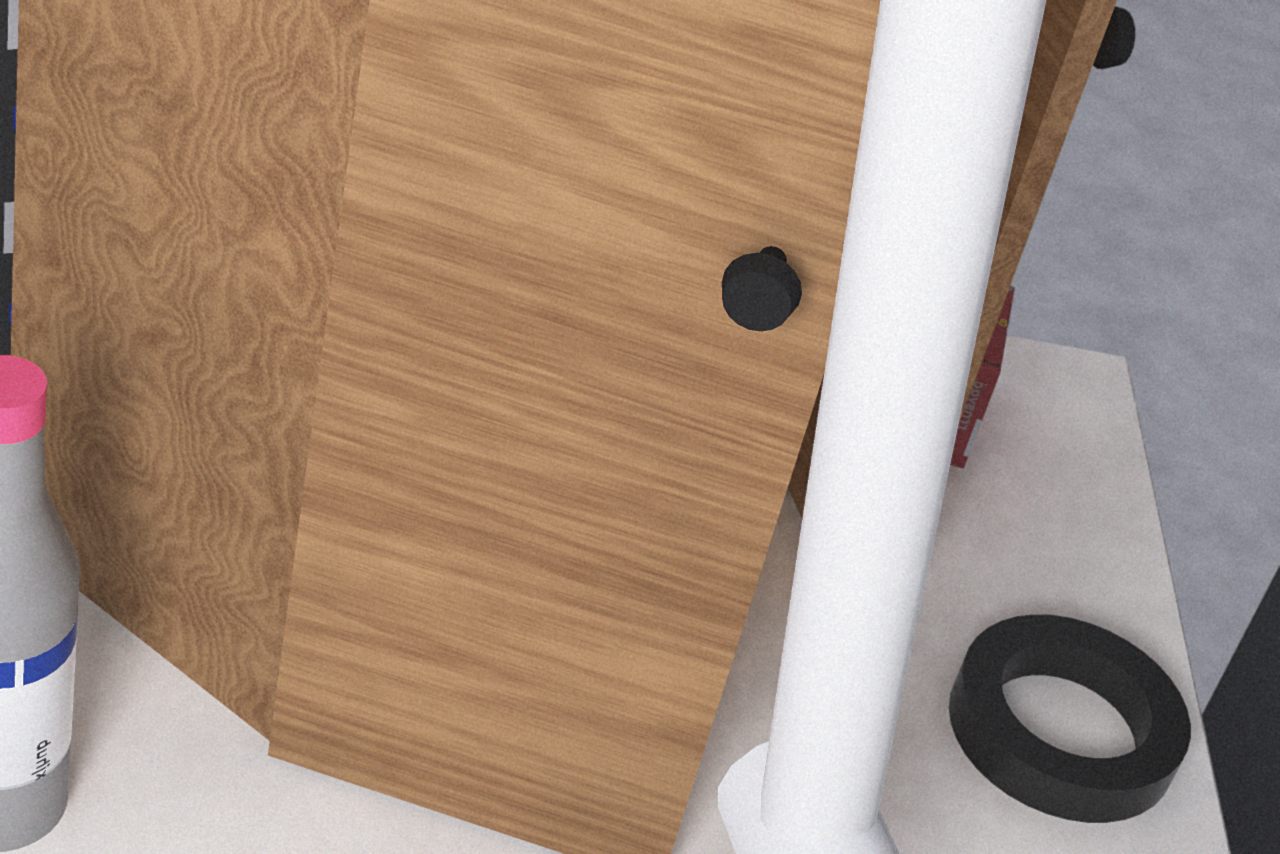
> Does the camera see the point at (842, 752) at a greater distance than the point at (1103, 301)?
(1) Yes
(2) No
2
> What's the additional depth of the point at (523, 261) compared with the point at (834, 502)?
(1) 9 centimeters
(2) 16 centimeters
2
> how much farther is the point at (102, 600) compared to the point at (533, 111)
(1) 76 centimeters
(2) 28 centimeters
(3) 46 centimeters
2
